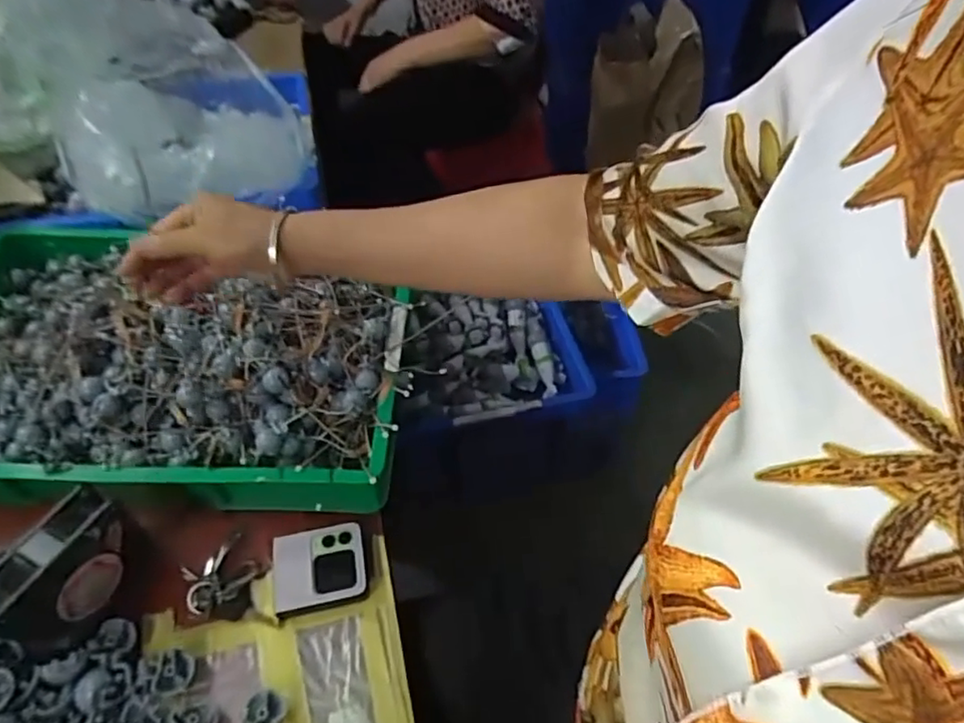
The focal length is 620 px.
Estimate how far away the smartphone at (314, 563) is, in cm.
59.8
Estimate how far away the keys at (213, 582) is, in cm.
59.6
